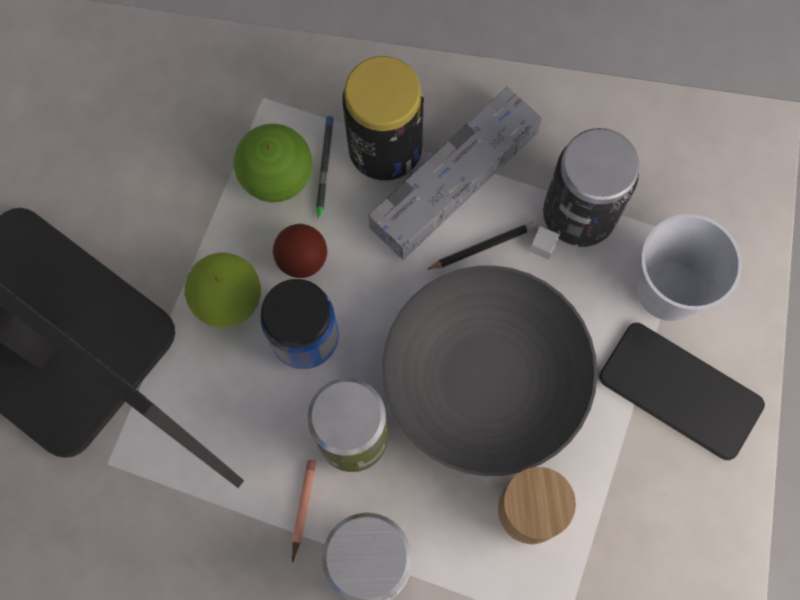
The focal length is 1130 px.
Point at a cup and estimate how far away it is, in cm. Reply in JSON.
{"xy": [687, 267], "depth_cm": 110.9}
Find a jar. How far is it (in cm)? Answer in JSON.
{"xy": [383, 117], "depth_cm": 101.4}
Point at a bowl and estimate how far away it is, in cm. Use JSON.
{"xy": [489, 370], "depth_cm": 108.3}
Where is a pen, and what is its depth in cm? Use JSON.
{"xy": [303, 506], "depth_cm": 104.4}
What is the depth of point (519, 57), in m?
1.924
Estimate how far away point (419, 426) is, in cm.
105.0
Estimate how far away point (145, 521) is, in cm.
105.0
